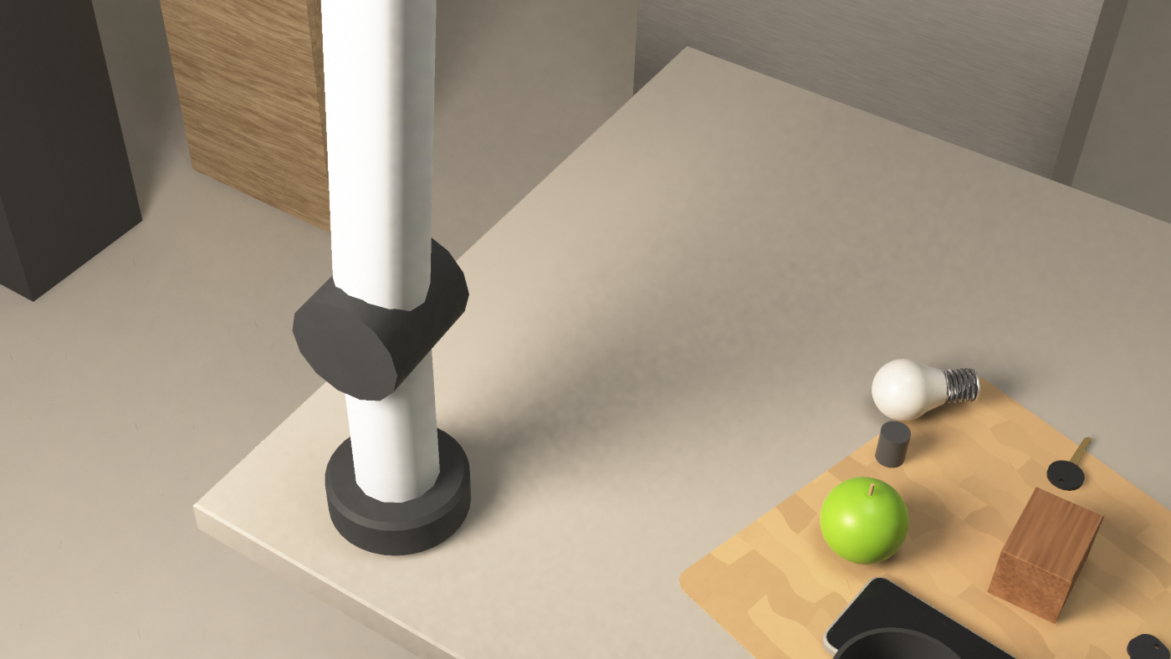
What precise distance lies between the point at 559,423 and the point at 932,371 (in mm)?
278

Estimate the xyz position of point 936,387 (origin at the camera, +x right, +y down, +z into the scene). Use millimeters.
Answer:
(258, 43, 1126)

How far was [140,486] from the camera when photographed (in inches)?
82.68

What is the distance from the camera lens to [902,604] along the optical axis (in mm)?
1018

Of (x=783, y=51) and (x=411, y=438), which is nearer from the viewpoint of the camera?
(x=411, y=438)

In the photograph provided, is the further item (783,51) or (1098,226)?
(783,51)

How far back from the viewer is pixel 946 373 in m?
1.139

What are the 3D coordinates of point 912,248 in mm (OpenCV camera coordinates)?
(276, -68, 1292)

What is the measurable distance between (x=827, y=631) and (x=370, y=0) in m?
0.510

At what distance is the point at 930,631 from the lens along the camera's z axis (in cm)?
100.2

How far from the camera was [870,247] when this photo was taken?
4.241 feet

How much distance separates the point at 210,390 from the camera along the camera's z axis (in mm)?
2233

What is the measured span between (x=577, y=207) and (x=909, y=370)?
0.343 m

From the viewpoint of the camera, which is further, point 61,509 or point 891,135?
point 61,509

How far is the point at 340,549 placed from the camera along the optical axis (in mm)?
1051

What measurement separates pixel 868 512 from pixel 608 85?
188.4 cm

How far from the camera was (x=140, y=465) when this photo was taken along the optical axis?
212.7 cm
